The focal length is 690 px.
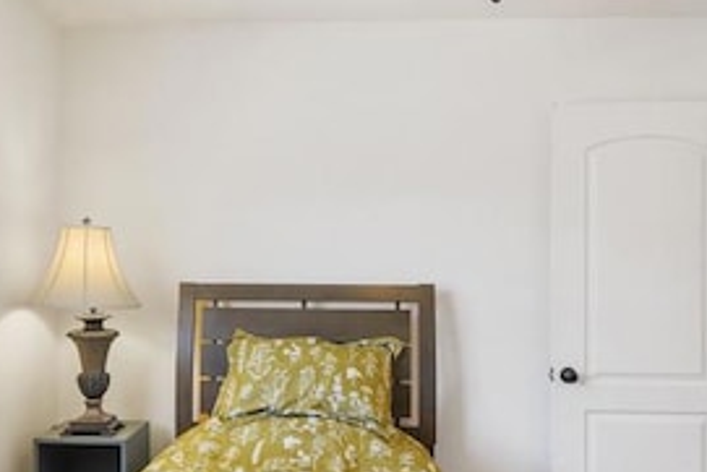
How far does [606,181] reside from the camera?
3.05m

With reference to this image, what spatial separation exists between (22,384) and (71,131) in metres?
1.18

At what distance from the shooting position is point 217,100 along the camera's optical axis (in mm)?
3199

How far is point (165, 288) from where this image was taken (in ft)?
10.3

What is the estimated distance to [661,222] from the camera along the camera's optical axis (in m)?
3.02

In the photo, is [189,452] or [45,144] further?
[45,144]

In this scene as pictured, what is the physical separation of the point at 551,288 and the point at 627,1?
1.23 meters

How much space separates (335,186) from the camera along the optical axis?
10.4 ft

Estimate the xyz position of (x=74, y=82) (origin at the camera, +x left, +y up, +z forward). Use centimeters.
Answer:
(130, 70, 321)

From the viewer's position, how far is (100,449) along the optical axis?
112 inches

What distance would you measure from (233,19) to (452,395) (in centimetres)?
196

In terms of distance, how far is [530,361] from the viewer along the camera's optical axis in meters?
3.11

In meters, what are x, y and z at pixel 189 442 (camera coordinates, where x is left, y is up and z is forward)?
(0.62, -0.78, 2.53)

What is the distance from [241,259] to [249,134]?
57 centimetres

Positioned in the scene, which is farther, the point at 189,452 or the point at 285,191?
the point at 285,191

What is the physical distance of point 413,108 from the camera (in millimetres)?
3194

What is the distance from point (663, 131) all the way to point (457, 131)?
85 cm

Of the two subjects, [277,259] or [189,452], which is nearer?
[189,452]

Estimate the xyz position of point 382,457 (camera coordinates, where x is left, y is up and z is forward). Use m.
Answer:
(-0.10, -0.79, 2.41)

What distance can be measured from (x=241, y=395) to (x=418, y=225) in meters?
1.10

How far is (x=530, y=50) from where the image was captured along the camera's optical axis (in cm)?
321
